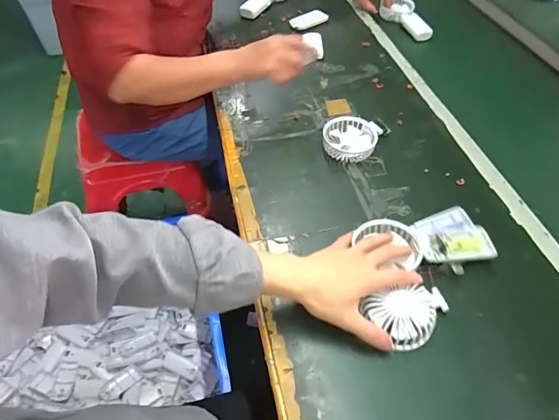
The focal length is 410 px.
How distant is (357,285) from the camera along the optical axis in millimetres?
467

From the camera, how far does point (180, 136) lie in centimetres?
92.2

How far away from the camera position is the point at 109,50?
657 millimetres

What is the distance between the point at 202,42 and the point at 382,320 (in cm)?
74.3

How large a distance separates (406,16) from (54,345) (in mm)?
1201

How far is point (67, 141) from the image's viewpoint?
180.6 centimetres

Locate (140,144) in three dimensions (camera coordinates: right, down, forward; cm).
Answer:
(-31.8, -14.9, 93.1)

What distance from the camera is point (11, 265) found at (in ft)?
0.963

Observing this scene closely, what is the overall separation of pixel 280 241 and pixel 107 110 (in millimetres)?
528

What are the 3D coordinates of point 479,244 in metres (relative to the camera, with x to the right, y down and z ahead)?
(0.265, 0.046, 0.538)

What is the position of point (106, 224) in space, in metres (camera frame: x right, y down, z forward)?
(-0.171, 0.015, 0.403)

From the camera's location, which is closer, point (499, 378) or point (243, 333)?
point (499, 378)

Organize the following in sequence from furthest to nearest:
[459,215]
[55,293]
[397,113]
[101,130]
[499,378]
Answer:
[101,130] → [397,113] → [459,215] → [499,378] → [55,293]

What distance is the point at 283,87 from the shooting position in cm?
78.9

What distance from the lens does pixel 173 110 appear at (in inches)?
34.95

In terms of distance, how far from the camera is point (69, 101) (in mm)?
1796

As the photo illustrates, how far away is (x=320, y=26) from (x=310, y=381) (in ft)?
2.654

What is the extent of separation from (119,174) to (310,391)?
75.9 cm

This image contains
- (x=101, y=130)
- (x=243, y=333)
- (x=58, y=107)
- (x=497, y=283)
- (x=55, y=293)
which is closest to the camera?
(x=55, y=293)

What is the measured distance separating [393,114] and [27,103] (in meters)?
1.723

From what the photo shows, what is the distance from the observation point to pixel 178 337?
1.099m

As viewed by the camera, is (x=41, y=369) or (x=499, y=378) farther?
(x=41, y=369)

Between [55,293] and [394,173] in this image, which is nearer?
[55,293]
